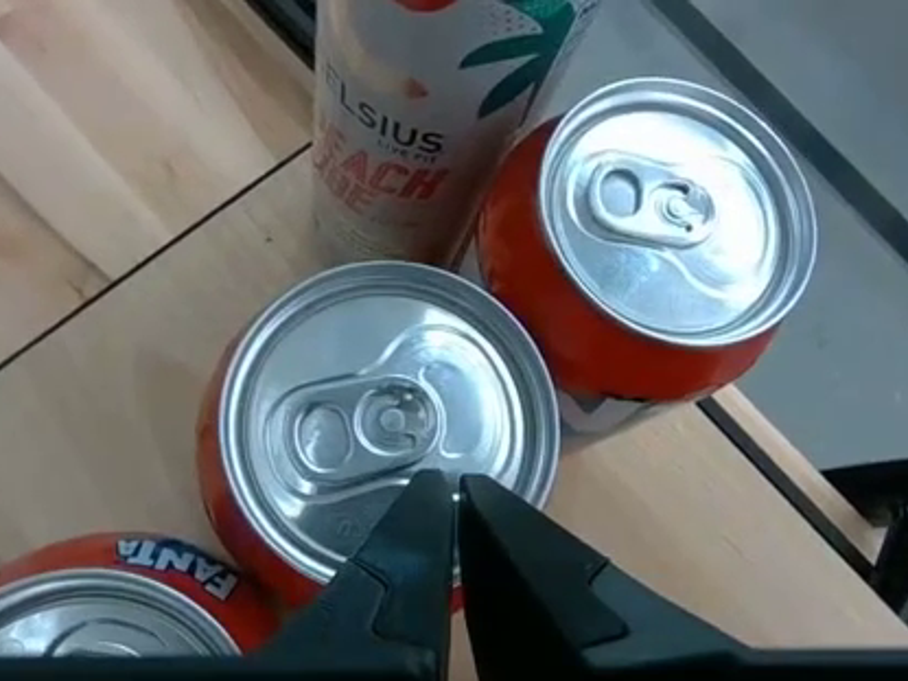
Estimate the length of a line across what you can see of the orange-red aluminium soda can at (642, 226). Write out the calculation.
True size ≈ 5.9 cm
Edges: (575, 105), (727, 381)
Size in pixels = √((727 - 575)² + (381 - 105)²) = 315 px
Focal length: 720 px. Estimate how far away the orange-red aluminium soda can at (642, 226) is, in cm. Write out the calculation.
Distance from the camera = focal length × true size / size in pixels = 720 × 5.9 / 315 = 13.5 cm
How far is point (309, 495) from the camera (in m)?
0.110
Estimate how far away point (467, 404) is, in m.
0.118
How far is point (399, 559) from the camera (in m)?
0.075
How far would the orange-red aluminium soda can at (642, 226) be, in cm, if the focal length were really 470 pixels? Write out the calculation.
Distance from the camera = focal length × true size / size in pixels = 470 × 5.9 / 315 = 8.8 cm
